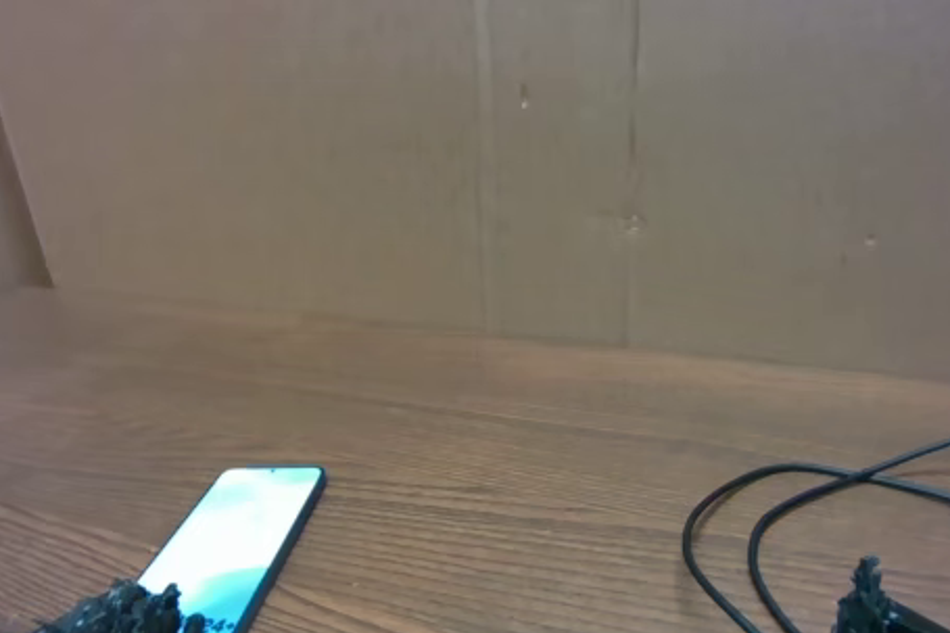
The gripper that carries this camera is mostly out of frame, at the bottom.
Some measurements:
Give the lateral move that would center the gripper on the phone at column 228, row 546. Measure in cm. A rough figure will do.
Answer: Best guess: 17 centimeters left.
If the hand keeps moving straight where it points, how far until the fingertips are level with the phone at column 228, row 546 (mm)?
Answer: 247 millimeters.
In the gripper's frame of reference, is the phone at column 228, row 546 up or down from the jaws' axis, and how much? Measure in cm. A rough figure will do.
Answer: Move 19 centimeters down.
